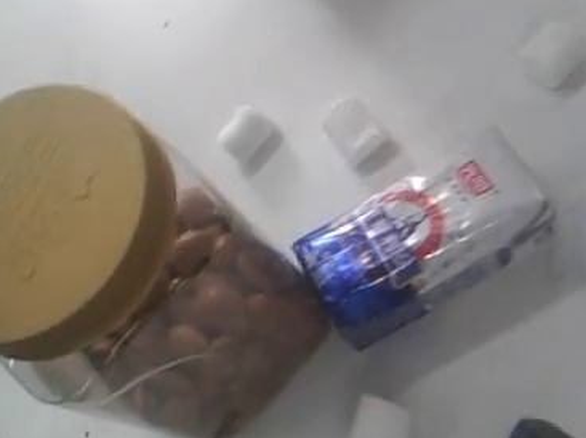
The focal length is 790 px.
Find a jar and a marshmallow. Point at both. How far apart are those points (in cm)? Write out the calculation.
Jar: at (63, 229), depth: about 24.5 cm
Marshmallow: at (380, 430), depth: about 33.0 cm
Gap in the image plane: about 13.9 cm
Depth gap = 33.0 - 24.5 = 8.5 cm
Total distance = sqrt(gap in the image plane^2 + depth gap^2) = sqrt(13.9^2 + 8.5^2) = 16.3 cm
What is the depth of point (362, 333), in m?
0.34
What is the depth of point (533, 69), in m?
0.37
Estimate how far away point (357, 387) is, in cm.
35.6
